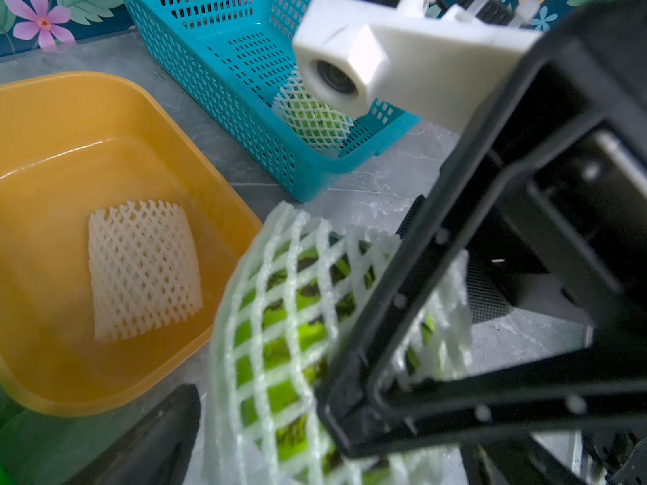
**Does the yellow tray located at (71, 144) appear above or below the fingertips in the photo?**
above

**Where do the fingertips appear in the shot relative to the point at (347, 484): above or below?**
above

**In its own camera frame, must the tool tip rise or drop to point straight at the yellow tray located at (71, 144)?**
up

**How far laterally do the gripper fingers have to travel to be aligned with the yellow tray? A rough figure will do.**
25 cm left

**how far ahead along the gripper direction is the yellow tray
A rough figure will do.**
21 cm

